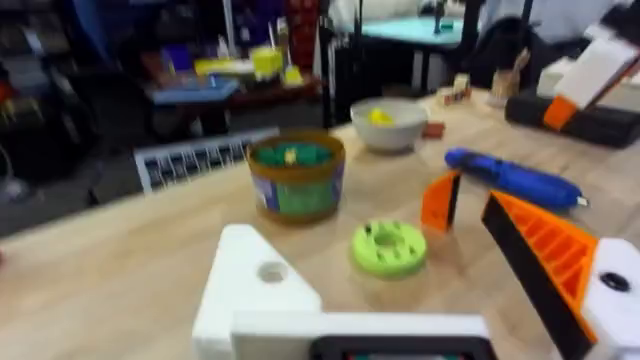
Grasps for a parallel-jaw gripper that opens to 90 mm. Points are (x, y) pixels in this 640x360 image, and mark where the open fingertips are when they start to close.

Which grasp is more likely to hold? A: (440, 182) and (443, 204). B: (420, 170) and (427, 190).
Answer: A

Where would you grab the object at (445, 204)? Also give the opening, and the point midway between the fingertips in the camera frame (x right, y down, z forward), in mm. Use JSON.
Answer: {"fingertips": [[412, 189], [475, 193]], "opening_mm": 77, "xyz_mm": [163, 10, 472]}

